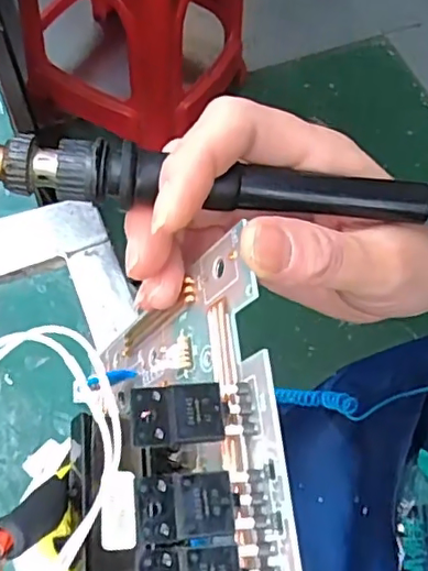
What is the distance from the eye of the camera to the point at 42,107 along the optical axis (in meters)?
1.282

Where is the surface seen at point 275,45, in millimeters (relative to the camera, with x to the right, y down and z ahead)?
(157, -619, 1561)

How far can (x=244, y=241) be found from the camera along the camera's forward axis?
0.176 metres

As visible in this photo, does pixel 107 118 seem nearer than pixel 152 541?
No

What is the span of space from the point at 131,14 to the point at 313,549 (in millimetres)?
883

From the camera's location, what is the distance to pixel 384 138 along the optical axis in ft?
4.556

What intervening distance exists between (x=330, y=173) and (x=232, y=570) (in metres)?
0.122

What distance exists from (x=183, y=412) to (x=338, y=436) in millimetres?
295

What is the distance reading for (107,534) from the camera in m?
0.175

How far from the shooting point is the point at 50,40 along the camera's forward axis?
151.1 centimetres

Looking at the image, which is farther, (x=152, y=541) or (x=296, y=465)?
(x=296, y=465)

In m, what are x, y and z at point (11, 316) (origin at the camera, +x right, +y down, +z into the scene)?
(-0.098, 0.014, 0.299)

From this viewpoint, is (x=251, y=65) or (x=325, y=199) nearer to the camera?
(x=325, y=199)

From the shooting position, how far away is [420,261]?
0.689 ft

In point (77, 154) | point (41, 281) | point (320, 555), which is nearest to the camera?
point (77, 154)

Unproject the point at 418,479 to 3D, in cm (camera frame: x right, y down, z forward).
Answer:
(10.9, 10.3, 34.4)

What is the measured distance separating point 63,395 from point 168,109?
3.151 ft

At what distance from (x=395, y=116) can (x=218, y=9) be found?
1.552ft

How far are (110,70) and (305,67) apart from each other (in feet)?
1.554

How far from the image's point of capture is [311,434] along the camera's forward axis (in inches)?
17.52

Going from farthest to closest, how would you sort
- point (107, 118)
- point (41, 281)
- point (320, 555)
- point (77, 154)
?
point (107, 118), point (320, 555), point (41, 281), point (77, 154)

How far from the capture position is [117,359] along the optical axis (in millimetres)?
264

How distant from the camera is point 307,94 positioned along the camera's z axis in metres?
1.402
